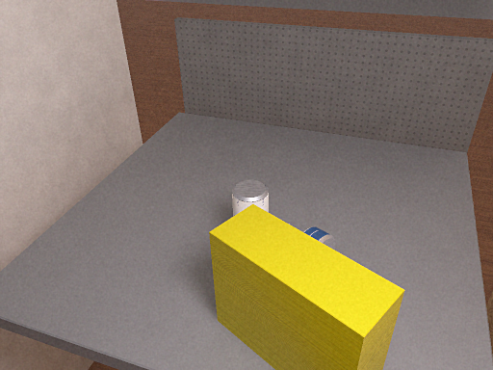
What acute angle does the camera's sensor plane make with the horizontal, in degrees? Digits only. 55
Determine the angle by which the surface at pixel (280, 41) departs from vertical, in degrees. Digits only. 0
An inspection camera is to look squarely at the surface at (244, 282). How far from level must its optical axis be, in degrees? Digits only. 0
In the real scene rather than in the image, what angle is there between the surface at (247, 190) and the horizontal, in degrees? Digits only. 0
